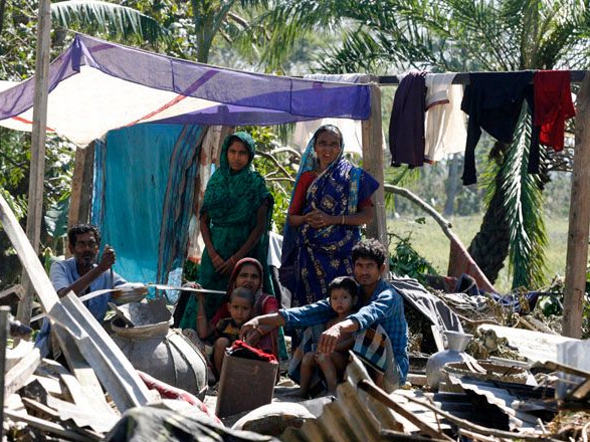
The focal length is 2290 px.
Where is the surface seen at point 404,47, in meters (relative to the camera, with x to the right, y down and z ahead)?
(1.29, -2.04, 27.03)

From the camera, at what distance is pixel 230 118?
58.1 ft

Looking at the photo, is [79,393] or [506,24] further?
[506,24]

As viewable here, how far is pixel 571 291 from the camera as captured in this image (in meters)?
15.6

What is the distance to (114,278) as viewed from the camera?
43.1 feet

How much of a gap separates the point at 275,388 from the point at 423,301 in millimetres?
3651

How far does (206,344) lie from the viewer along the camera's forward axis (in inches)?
568

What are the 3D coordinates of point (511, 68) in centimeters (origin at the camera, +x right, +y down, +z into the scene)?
(248, -174, 2628)

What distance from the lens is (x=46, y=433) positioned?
30.4ft

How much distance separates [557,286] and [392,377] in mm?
8793

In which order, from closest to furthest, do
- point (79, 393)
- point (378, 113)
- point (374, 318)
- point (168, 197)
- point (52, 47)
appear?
point (79, 393), point (374, 318), point (378, 113), point (168, 197), point (52, 47)

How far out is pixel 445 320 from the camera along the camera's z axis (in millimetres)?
17310

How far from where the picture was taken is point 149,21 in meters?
28.3

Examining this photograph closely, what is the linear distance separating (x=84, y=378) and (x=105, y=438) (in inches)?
79.2

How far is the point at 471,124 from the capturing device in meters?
15.9

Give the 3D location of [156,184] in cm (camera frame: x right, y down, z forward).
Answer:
(-109, -29, 1808)

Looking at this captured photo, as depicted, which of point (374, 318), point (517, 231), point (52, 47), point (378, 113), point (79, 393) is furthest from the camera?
point (52, 47)

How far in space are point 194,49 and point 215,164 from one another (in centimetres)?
1305

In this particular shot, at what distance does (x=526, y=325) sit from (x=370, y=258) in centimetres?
629

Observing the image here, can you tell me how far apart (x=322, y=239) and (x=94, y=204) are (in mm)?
3517

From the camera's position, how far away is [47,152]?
24835mm

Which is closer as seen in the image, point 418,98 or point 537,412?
point 537,412

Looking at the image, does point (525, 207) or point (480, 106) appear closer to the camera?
point (480, 106)
